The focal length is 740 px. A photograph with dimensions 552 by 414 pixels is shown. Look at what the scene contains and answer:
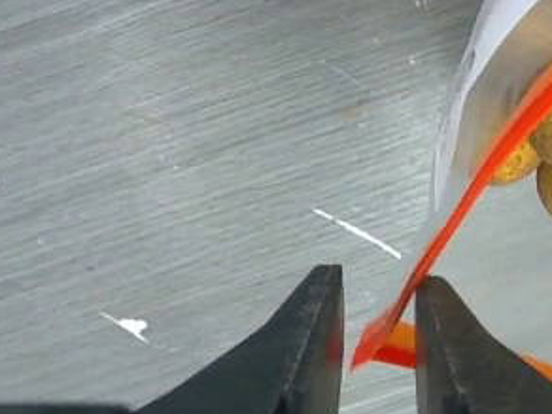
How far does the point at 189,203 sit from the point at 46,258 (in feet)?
0.217

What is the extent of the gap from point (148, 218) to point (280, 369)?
23.2 centimetres

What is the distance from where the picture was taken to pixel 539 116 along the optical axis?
0.324 ft

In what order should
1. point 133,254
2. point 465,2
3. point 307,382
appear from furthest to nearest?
point 133,254
point 465,2
point 307,382

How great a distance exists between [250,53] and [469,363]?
0.718 ft

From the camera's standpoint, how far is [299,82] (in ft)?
0.971

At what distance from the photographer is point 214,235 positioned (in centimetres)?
32.1

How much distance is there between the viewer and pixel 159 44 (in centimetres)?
29.5

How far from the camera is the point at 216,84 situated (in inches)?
11.76

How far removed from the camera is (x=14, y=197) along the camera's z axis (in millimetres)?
321

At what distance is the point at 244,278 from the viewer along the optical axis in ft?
1.069

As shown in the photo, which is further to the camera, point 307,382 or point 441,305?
point 441,305

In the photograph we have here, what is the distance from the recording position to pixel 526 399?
0.261 feet

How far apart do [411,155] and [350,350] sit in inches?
3.63

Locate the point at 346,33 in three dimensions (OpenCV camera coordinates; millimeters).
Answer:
(28, -68, 288)

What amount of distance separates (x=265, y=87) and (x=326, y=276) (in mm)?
166

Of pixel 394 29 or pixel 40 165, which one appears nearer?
pixel 394 29

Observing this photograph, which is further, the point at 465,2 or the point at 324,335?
the point at 465,2

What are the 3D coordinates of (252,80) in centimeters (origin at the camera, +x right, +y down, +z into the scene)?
(-0.9, -5.0, 29.7)

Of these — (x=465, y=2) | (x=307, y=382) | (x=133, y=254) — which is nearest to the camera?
(x=307, y=382)

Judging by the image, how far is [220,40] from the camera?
0.962 feet

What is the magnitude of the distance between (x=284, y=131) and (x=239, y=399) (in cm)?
22.4

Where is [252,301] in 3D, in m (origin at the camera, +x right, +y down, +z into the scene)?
(-0.009, 0.041, 0.330)
